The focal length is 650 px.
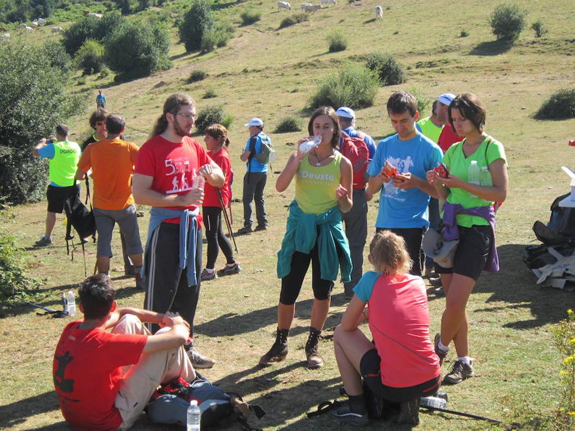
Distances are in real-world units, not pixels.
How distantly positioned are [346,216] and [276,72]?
95.4 ft

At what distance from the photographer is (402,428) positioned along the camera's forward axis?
405cm

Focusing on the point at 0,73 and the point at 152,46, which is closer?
the point at 0,73

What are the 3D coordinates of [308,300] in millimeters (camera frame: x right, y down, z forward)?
(232, 924, 7113)

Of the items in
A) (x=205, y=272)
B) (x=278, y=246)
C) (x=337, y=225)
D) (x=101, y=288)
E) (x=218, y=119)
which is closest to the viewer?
(x=101, y=288)

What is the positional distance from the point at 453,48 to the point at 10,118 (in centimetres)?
2617

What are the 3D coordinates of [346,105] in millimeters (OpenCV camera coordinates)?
(2193, -4093, 24266)

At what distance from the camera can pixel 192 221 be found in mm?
4855

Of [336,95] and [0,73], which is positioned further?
[336,95]

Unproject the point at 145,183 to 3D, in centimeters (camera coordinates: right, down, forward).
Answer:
(-102, -23, 469)

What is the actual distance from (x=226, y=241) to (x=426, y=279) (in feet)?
8.06

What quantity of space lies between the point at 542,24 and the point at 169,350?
3618cm

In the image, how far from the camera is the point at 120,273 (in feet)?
27.9

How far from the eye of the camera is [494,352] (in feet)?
17.2

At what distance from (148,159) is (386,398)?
2.32m

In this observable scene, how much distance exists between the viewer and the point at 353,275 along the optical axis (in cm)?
707

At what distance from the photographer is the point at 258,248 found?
9648 millimetres

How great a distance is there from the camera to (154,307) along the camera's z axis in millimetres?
4828

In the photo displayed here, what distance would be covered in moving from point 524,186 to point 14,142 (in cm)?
1063

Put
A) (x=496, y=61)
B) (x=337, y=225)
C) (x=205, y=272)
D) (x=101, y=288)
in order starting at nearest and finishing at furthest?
(x=101, y=288) → (x=337, y=225) → (x=205, y=272) → (x=496, y=61)

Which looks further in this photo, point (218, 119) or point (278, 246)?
point (218, 119)

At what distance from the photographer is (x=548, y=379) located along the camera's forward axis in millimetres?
4648

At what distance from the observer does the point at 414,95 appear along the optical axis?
22.2 m
